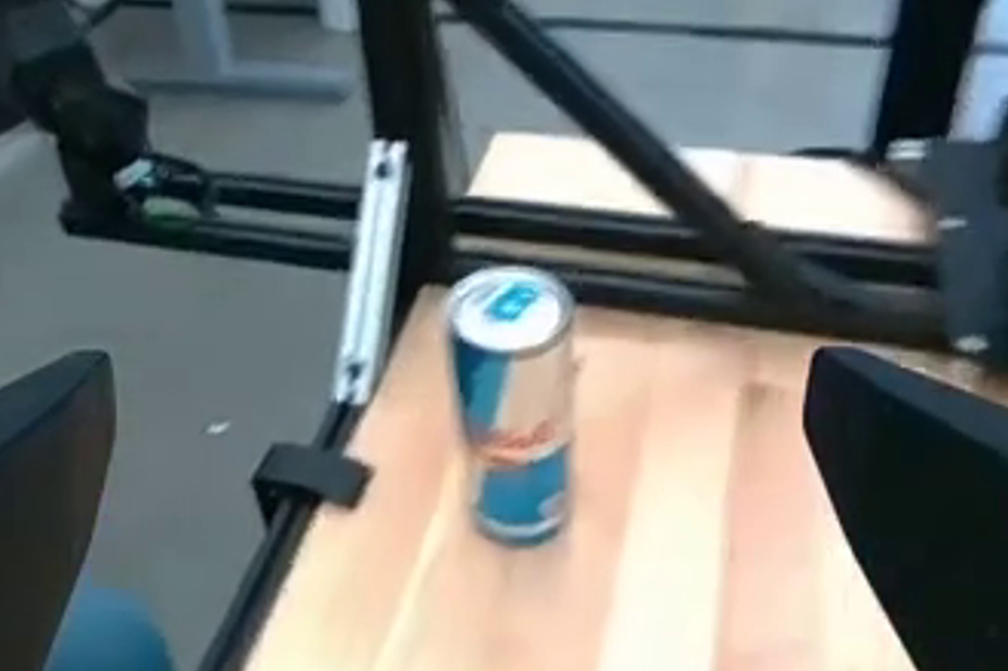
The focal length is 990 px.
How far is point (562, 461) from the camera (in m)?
0.449
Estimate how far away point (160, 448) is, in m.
1.693
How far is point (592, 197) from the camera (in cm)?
68.4
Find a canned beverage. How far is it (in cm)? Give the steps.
Pixel: (513, 310)
Edge pixels: (464, 405), (571, 405)
Size in pixels = 571 − 464 = 107 px
Physical size ≈ 4.7 cm
Distance from the camera = focal length × physical size / size in pixels = 990 × 4.7 / 107 = 43.5 cm
